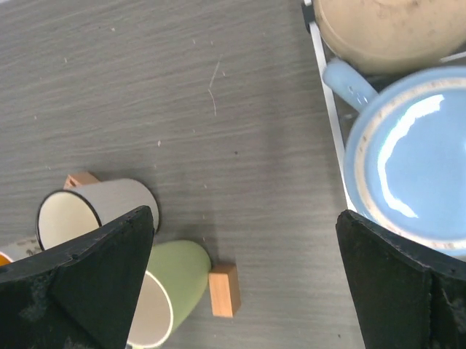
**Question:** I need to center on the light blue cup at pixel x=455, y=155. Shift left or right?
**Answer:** right

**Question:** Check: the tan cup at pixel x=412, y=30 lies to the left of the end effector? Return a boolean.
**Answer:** false

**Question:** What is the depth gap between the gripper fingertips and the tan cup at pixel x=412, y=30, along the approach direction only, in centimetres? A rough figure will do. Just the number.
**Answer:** 8

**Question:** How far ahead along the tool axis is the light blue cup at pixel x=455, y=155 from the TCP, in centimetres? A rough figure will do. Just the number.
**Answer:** 3

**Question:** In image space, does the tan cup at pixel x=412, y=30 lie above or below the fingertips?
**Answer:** above

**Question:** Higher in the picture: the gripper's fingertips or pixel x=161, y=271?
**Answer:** the gripper's fingertips

